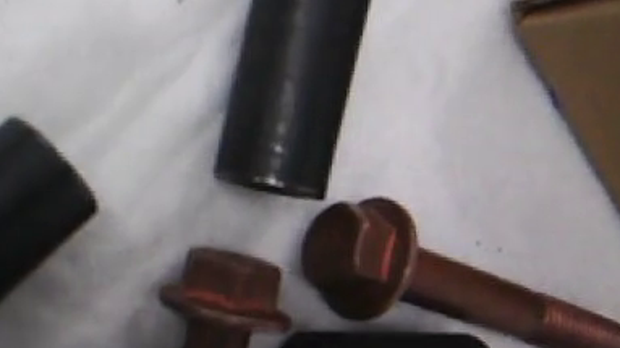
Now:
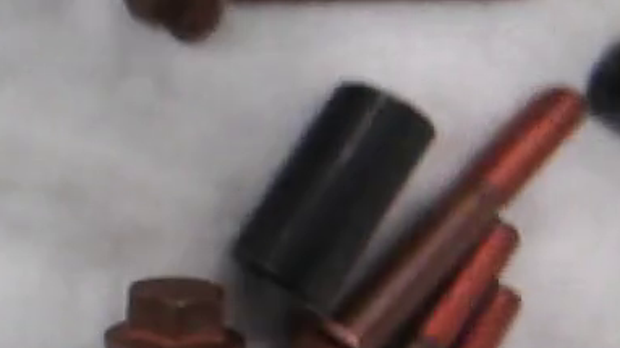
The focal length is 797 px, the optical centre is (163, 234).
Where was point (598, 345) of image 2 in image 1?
out of view
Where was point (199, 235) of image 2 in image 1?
out of view
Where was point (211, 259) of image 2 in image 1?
out of view
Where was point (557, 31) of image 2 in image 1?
out of view
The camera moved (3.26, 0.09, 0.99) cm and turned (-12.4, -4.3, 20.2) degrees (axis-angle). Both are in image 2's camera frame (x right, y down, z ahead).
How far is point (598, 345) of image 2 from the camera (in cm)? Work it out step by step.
In image 1: out of view, so can't triangulate
Depth by eye ≈ 16.3 cm
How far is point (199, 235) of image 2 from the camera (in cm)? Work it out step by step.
In image 1: out of view, so can't triangulate
Depth by eye ≈ 12.8 cm
